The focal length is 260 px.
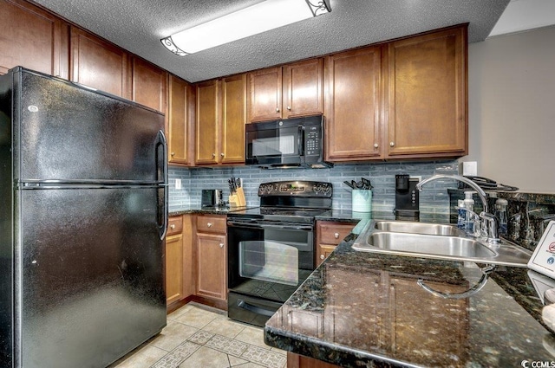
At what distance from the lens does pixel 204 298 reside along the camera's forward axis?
249 cm

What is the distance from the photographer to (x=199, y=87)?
2.78 m

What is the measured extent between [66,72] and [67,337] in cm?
163

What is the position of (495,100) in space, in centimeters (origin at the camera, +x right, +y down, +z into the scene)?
(166, -63, 198)

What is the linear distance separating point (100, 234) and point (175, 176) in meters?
1.51

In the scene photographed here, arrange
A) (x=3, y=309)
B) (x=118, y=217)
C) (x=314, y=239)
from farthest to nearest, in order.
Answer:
(x=314, y=239)
(x=118, y=217)
(x=3, y=309)

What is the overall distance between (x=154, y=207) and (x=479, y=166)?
248 centimetres

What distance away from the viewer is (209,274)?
2459 mm

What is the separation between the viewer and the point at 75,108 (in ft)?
4.59

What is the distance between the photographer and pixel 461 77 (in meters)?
1.82

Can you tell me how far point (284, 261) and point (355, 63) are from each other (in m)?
1.71

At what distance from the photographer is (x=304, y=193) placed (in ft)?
8.35

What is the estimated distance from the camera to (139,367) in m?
1.66

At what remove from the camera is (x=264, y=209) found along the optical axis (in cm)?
260

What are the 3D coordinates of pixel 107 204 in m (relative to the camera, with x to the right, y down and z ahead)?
(-1.02, 0.12, 1.55)

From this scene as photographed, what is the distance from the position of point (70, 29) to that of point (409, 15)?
89.8 inches

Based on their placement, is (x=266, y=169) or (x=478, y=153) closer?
(x=478, y=153)

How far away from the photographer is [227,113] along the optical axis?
263 cm

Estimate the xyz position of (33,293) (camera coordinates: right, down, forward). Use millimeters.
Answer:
(-1162, 524, 1239)

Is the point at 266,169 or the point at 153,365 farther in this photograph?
the point at 266,169

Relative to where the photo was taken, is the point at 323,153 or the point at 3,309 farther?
the point at 323,153

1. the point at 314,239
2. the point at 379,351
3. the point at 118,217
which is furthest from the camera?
the point at 314,239

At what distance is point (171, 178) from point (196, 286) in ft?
3.90
